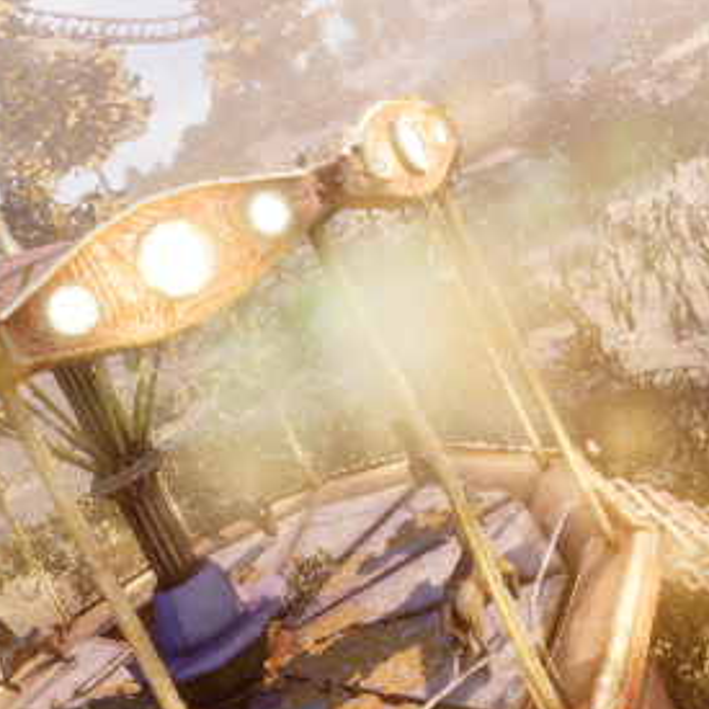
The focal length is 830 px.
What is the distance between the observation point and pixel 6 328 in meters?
3.57

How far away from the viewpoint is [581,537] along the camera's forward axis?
725 cm

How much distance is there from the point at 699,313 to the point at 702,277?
24.5 inches

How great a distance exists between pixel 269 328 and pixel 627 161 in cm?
1203

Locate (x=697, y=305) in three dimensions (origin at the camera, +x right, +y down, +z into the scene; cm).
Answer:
(578, -92, 1496)

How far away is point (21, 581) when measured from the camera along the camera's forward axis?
48.6 feet

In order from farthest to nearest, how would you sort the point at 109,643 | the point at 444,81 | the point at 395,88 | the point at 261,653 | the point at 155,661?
1. the point at 395,88
2. the point at 444,81
3. the point at 109,643
4. the point at 261,653
5. the point at 155,661

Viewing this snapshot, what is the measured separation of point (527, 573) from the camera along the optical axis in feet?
23.6

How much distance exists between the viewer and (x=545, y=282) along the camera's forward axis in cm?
2037

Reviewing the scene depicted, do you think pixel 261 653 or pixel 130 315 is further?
pixel 261 653

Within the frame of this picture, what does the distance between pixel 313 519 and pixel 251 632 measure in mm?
3439

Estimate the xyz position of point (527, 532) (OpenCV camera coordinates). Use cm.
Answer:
(151, 158, 790)

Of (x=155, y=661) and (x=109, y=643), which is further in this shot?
(x=109, y=643)

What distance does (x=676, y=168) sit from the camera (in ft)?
76.4

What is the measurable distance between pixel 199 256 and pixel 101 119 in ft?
120

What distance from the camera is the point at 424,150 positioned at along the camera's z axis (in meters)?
5.43

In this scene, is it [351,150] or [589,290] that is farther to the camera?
[589,290]

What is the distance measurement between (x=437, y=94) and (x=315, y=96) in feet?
48.4

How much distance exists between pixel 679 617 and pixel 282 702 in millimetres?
3839

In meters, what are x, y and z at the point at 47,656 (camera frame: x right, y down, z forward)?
(-3.84, 3.69, 10.14)

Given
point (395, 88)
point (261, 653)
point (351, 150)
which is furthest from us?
point (395, 88)

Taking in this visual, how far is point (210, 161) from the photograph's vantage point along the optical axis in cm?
5726

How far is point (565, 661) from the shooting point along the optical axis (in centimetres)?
586
